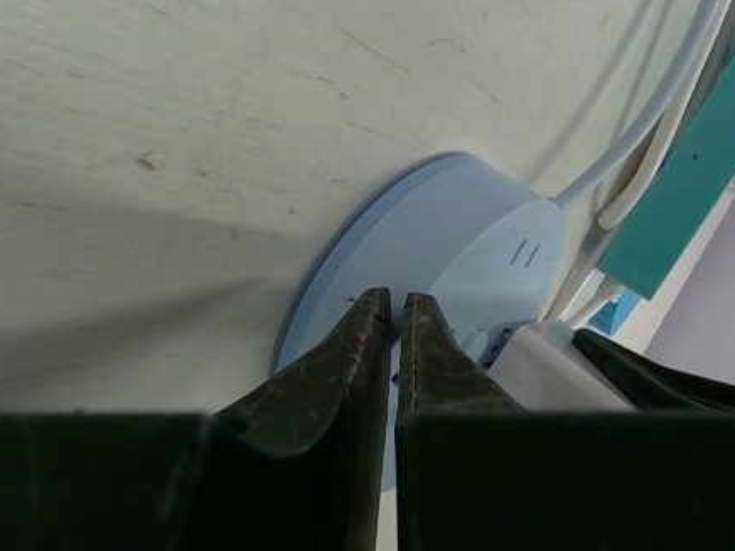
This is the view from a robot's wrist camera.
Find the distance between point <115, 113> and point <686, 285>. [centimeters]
About 80.4 cm.

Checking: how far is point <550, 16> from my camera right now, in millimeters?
About 187 mm.

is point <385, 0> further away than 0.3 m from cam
Nope.

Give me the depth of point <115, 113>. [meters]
About 0.104 m.

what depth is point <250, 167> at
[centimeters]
About 13.1 cm.

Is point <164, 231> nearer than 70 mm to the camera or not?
Nope.

